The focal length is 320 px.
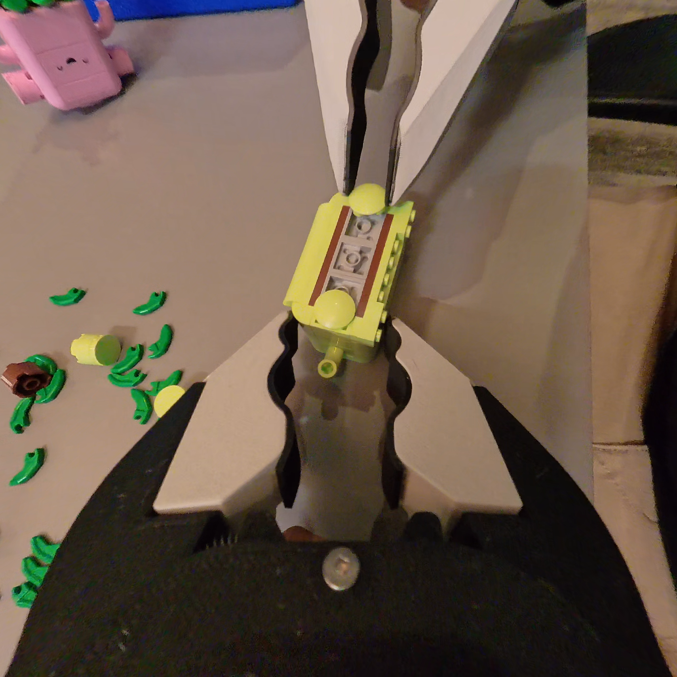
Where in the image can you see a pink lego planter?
(53,49)

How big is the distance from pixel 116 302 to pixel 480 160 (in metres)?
0.225

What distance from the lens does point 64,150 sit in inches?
8.97

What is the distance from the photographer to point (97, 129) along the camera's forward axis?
23.1 cm

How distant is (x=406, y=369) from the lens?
3.93 inches

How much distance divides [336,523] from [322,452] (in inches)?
1.21

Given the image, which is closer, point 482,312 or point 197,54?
point 482,312

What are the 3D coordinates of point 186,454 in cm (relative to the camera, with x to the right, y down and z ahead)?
(-3.4, 2.7, 7.3)

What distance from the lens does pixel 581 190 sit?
0.175 metres

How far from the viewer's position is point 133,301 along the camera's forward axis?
18.4 centimetres

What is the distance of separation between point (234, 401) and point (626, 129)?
142.6cm

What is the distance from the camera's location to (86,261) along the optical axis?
19.6 cm

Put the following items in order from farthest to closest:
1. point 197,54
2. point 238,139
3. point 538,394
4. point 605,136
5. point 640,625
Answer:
point 605,136, point 197,54, point 238,139, point 538,394, point 640,625

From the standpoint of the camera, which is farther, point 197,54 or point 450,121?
point 197,54

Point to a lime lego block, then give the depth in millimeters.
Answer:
(349, 259), 133 millimeters

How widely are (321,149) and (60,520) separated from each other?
24.2 cm

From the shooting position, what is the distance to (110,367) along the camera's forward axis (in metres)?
0.172

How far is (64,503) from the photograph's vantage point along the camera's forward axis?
152 mm

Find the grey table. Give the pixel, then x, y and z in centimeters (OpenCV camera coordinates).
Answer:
(173, 197), at (-10.2, -8.7, 20.5)

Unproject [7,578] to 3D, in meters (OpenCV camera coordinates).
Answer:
(-0.149, 0.109, 0.144)
